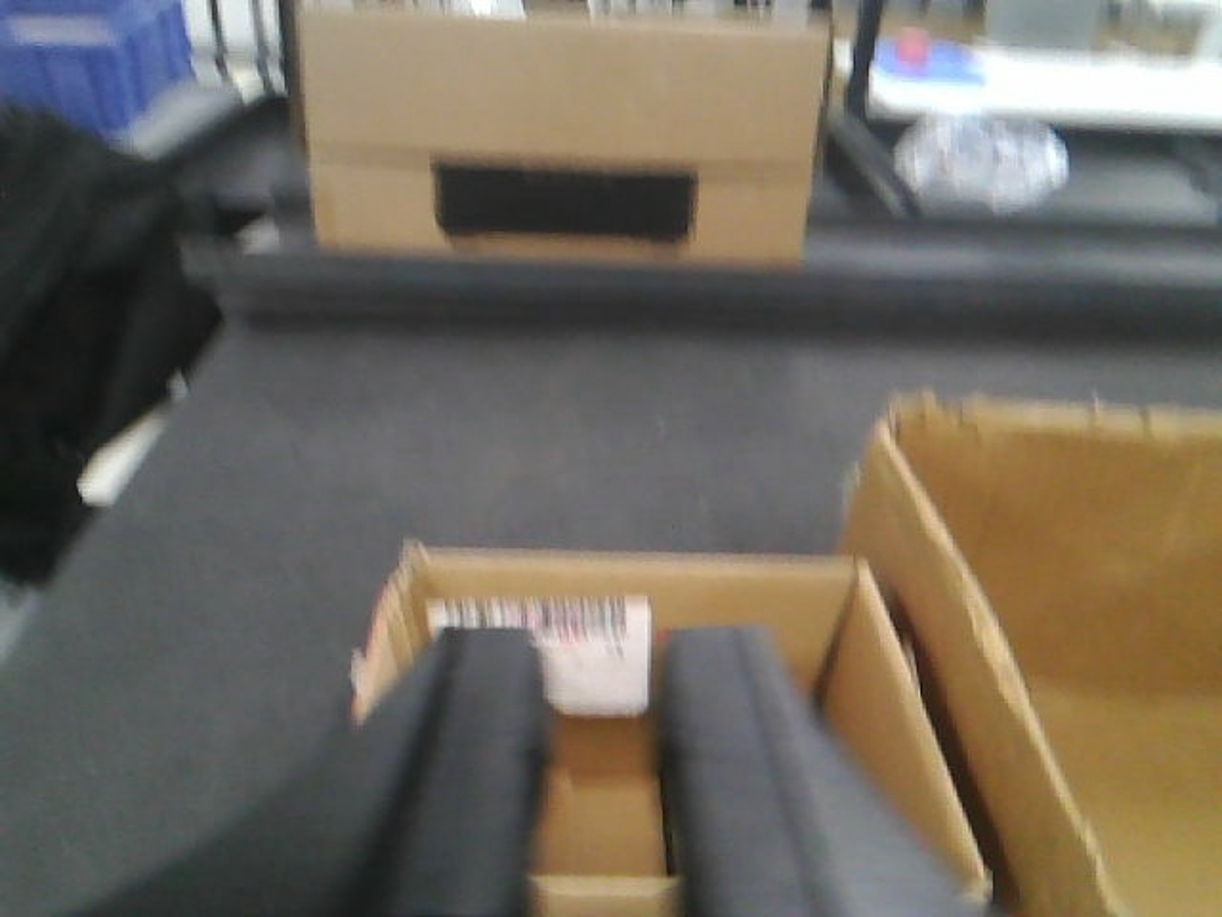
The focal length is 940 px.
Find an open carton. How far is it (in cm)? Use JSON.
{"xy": [1070, 574], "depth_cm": 52.6}
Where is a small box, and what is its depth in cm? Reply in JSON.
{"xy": [858, 650], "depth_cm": 42.2}
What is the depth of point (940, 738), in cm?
41.9
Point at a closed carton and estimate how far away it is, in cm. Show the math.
Pixel: (562, 115)
Edges: (304, 124), (815, 143)
Span in the image = √((815 − 304)² + (143 − 124)²) = 511 px
True span ≈ 47.3 cm
Depth = focal length × true span / span in the image = 940 × 47.3 / 511 = 87.0 cm
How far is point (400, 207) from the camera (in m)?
0.894
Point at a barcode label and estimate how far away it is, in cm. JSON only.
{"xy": [573, 639], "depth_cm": 41.4}
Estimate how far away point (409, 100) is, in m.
0.846
